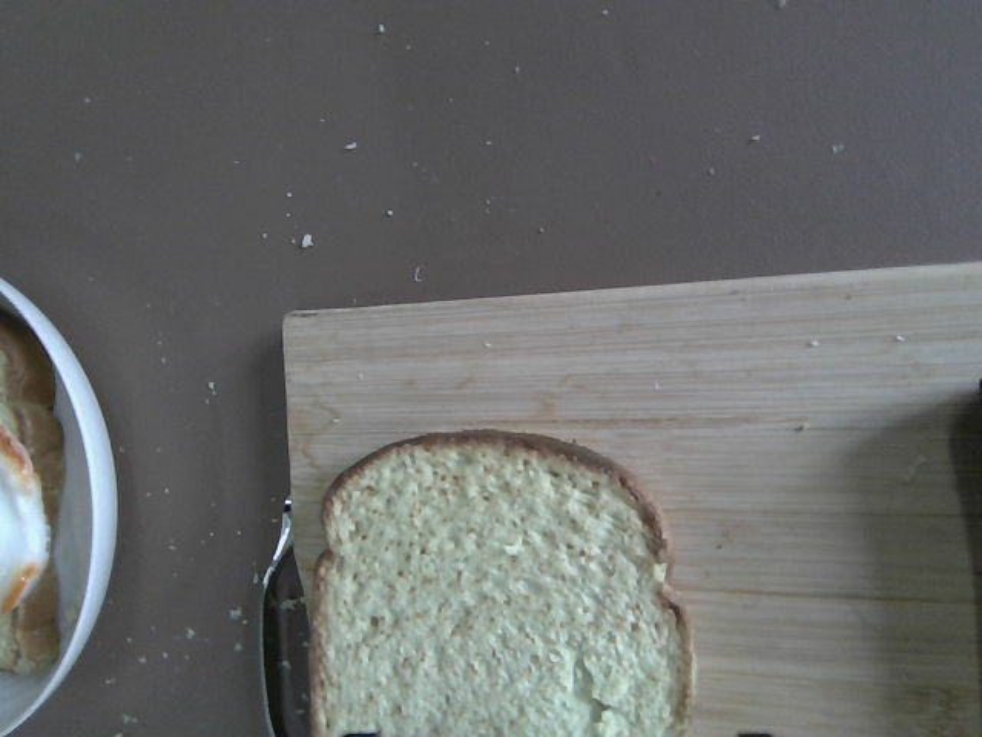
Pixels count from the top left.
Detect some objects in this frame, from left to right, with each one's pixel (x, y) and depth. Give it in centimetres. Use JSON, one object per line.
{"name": "fried egg", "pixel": [25, 532], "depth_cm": 25.9}
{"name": "bread slice", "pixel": [29, 637], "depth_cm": 27.2}
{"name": "white bowl", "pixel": [85, 536], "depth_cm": 27.9}
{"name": "metal utensil", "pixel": [284, 628], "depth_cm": 25.7}
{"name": "bread slice", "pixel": [481, 582], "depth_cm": 20.1}
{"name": "wooden cutting board", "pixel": [792, 435], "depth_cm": 19.4}

